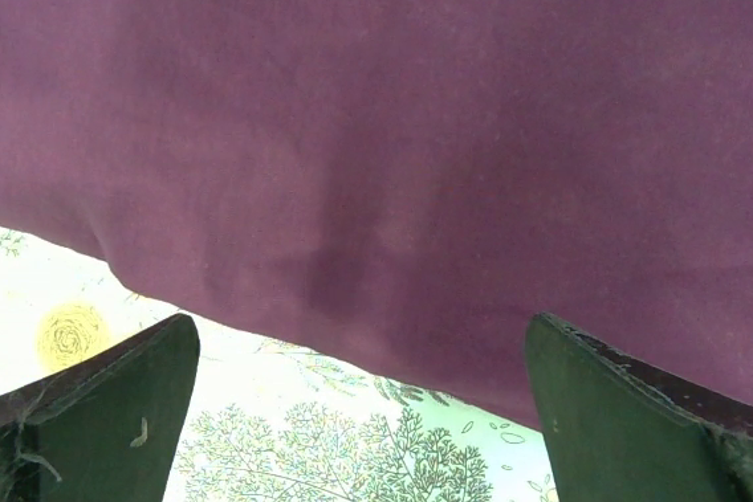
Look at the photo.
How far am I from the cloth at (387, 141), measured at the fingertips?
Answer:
Around 11.4 centimeters
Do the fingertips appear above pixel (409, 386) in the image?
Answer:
Yes
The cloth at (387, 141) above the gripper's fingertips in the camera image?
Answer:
Yes
